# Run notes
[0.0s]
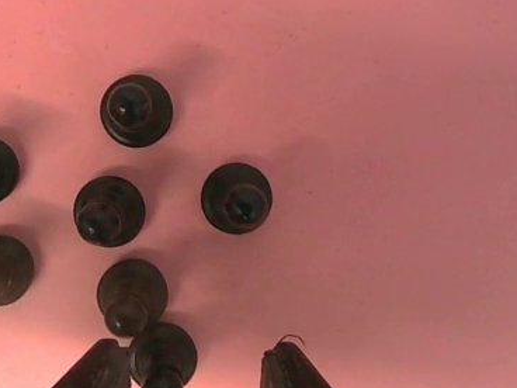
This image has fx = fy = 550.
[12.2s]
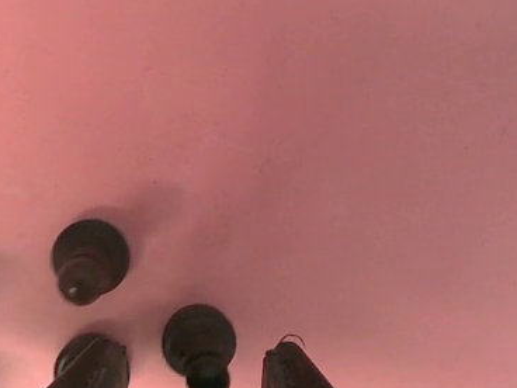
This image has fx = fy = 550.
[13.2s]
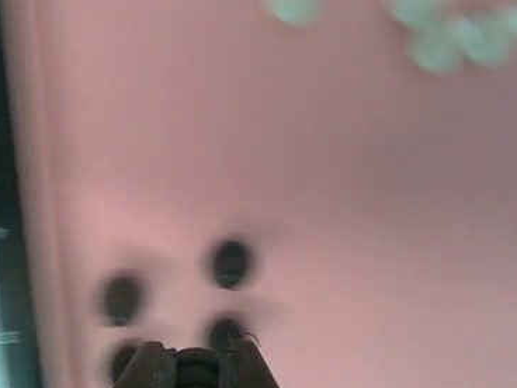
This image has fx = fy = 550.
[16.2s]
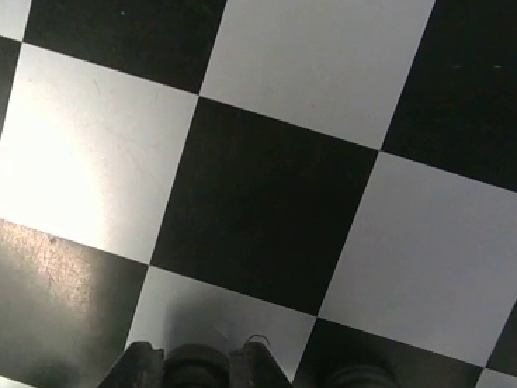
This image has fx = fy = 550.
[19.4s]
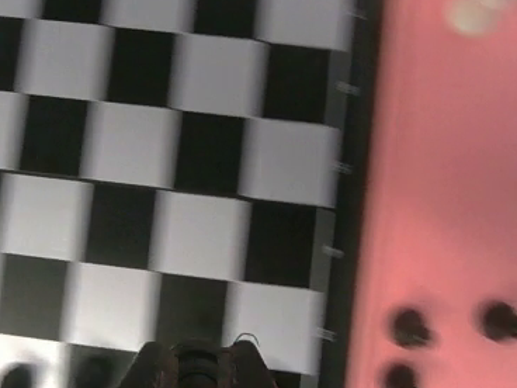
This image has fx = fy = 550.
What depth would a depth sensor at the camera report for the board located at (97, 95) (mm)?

approx. 216 mm

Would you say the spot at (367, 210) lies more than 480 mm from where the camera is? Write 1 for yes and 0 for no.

0

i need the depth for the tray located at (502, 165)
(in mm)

approx. 239 mm

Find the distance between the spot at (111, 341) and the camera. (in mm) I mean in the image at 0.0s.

approx. 91 mm

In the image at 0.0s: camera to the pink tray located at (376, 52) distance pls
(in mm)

approx. 127 mm

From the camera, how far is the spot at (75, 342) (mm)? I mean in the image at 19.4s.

approx. 209 mm

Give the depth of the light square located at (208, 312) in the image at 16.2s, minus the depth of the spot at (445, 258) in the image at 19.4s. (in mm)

-134 mm

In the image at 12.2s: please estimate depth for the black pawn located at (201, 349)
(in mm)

approx. 106 mm

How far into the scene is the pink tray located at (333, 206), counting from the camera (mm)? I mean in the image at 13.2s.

approx. 185 mm

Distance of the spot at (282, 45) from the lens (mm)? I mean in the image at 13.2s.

approx. 182 mm

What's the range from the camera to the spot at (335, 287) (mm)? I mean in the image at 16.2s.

approx. 100 mm

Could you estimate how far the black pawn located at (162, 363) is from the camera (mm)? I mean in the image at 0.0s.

approx. 111 mm

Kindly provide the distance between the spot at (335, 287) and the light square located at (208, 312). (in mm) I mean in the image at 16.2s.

approx. 23 mm

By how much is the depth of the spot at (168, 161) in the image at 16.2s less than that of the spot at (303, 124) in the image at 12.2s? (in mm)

24 mm

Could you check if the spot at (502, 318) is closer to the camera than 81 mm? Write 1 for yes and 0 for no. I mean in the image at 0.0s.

0

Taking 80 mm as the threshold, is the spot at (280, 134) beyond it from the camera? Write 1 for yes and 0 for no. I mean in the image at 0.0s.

1

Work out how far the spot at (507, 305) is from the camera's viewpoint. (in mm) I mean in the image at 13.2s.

approx. 193 mm

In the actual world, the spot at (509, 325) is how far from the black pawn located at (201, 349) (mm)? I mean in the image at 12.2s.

approx. 73 mm

